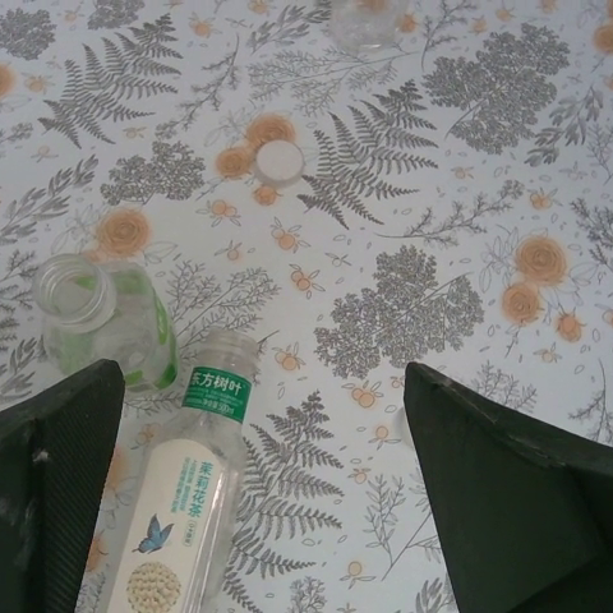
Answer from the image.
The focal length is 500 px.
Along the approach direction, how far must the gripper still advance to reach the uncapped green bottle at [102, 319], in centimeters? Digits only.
5.9
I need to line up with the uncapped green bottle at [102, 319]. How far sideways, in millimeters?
left 72
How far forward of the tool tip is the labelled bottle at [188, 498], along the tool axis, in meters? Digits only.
0.015
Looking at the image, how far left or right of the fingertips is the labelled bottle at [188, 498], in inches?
left 1.6
